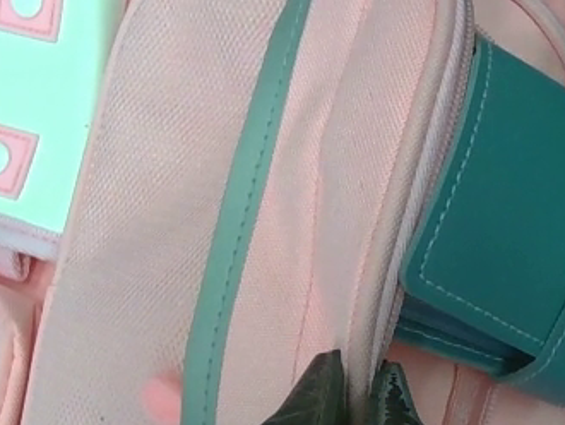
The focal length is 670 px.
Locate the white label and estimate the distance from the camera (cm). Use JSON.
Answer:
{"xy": [17, 86], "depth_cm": 22.9}

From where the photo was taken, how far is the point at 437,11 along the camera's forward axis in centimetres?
13.8

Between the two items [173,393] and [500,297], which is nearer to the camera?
[500,297]

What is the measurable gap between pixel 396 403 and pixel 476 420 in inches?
3.15

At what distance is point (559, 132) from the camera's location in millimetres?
145

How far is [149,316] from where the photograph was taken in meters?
0.180

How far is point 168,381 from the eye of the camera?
17.6 centimetres

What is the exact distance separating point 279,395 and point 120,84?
96 millimetres

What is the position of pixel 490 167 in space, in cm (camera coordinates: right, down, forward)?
(4.5, -1.0, 14.0)

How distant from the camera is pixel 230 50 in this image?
0.181 m

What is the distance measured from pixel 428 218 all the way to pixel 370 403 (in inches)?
1.76

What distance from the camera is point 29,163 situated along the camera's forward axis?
0.221 meters

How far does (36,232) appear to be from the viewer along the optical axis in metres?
0.216

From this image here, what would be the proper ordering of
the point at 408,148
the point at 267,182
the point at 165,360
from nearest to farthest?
the point at 408,148
the point at 267,182
the point at 165,360

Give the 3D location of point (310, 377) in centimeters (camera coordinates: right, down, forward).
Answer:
(0.5, 3.1, 12.6)

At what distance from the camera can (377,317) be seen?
132 millimetres

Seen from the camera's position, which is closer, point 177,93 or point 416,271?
point 416,271

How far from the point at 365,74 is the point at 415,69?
1.3 centimetres
